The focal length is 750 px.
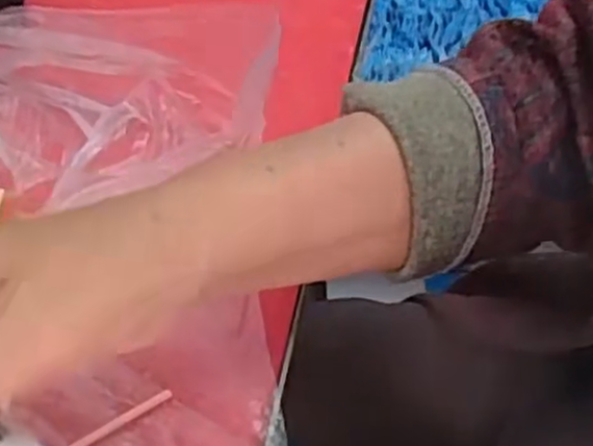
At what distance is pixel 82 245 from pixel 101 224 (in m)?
0.011

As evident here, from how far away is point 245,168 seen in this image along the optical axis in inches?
10.17

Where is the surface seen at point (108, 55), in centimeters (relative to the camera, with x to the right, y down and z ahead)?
(-10.9, -9.7, 42.7)

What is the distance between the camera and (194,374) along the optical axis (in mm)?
339

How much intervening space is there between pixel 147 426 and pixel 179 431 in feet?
0.048

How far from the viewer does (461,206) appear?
0.309 m

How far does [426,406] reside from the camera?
0.437 m

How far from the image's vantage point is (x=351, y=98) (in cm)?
32.7

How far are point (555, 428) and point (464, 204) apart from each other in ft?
0.573

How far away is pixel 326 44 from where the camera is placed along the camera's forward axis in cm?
49.3

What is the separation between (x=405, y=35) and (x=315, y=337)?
0.554 m

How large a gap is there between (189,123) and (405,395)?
7.71 inches

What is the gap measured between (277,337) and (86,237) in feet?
0.473

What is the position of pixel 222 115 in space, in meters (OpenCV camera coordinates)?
(-0.042, -0.060, 0.418)

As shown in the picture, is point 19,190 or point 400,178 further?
point 19,190

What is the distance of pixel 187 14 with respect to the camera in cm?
39.4

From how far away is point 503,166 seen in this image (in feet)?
1.016

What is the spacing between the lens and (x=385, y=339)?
1.432ft

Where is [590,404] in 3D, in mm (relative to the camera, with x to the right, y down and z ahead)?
(147, 94, 414)
